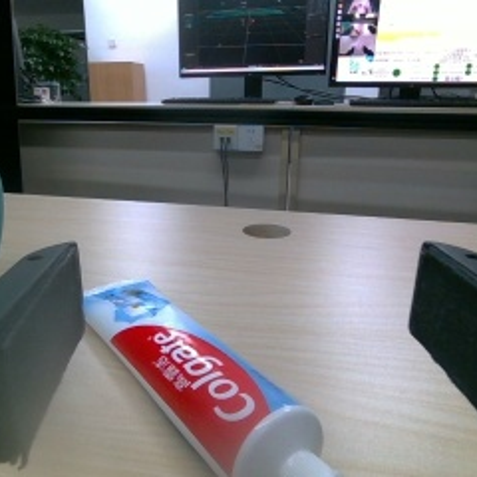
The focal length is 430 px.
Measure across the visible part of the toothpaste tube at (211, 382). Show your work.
True span: about 3.5 cm
Edge pixels: (177, 427), (235, 353)
Span in the image = sqrt((235 - 177)^2 + (427 - 353)^2) = 94 px
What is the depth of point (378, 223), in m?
0.463
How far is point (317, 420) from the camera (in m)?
0.145
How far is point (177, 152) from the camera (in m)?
1.491
